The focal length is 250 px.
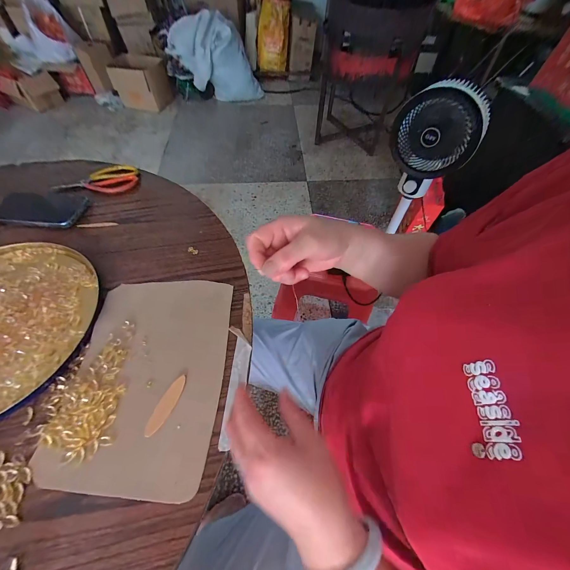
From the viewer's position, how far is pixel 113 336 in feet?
1.14

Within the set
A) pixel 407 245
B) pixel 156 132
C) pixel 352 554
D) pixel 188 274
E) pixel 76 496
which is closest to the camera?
pixel 352 554

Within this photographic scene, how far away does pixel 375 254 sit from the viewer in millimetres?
329

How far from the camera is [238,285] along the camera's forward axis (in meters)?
0.40

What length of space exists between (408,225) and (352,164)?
1.825ft

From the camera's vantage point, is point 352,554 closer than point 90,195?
Yes

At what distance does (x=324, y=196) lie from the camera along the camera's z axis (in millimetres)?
1565

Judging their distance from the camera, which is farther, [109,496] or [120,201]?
[120,201]

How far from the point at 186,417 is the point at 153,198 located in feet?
1.32

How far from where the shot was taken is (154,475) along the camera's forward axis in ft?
0.89

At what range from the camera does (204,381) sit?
0.32m

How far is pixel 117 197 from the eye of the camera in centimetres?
48.8

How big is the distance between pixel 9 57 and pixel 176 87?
0.98 metres

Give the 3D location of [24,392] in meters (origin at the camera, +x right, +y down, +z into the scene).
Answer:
(-0.316, 0.130, 0.303)

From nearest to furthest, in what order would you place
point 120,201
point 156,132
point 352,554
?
point 352,554 → point 120,201 → point 156,132

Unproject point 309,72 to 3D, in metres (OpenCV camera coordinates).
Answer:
(0.150, -1.298, 1.524)

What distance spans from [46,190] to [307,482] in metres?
0.64

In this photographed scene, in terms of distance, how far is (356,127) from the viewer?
1.59m

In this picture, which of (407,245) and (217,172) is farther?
(217,172)

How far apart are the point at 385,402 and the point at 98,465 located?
31.8 cm

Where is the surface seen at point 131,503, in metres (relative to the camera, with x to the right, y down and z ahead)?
(-0.159, 0.227, 0.259)

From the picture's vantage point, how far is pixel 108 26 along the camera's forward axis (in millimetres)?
1704

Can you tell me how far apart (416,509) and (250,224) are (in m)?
1.38
